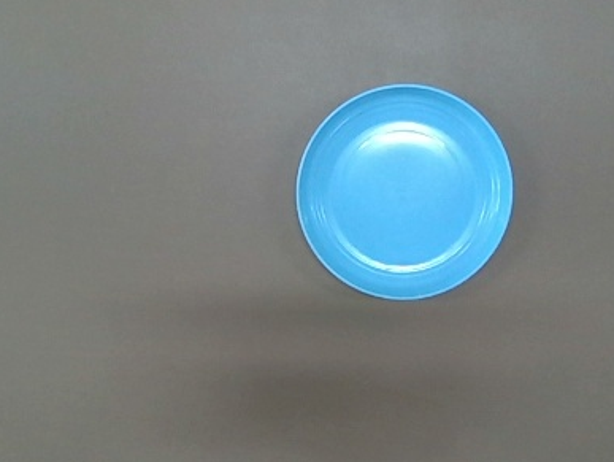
### Quick one: depth of the point at [130, 89], in inches? Round it.
about 24 inches

### Give an estimate of the distance between the point at [303, 156] and the point at [88, 275]. I need it in inches. Round it.
about 10 inches

### Depth check: which is nearer the camera, the point at [303, 156] or the point at [38, 453]?
the point at [303, 156]

